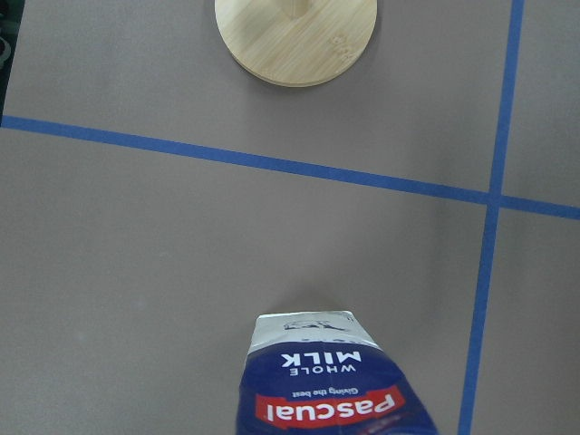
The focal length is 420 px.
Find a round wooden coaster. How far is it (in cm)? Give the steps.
Pixel: (304, 43)
Edges: (226, 43), (366, 43)
Apparent size = 366 - 226 = 140 px
Real size: about 10.9 cm
Distance = focal length * real size / apparent size = 420 * 10.9 / 140 = 32.7 cm
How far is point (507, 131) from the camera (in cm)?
34.1
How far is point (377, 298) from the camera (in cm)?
33.1
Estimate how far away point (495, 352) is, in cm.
33.1
